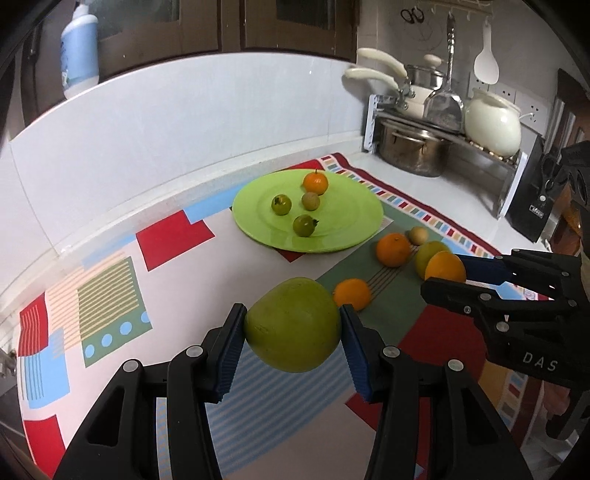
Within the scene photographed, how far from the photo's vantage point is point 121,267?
25.0 centimetres

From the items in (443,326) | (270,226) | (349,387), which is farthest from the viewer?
(270,226)

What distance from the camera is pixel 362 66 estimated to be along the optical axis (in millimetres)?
413

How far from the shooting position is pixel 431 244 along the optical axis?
22.3cm

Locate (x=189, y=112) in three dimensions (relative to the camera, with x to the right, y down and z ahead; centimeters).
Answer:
(-15.3, -20.4, 26.5)

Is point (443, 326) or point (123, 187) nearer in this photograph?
point (443, 326)

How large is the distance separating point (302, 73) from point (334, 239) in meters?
0.335

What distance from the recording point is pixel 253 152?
0.383 metres

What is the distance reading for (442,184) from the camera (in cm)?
44.7

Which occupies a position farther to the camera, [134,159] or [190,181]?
[190,181]

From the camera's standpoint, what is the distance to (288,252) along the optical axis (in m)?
0.277

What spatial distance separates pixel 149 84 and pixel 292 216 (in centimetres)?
29.1

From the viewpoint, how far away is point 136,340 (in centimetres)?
18.1

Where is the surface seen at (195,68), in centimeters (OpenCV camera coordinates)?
(-14.0, -26.3, 22.5)

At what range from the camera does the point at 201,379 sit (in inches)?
2.59

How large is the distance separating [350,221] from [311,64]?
1.081ft

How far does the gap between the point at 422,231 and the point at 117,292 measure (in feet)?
1.350

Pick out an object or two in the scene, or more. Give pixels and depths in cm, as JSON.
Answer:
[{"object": "green apple", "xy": [293, 325], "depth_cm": 9.4}, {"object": "green plate", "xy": [354, 225], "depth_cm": 29.9}, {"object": "cloth", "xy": [177, 236], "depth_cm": 29.4}]
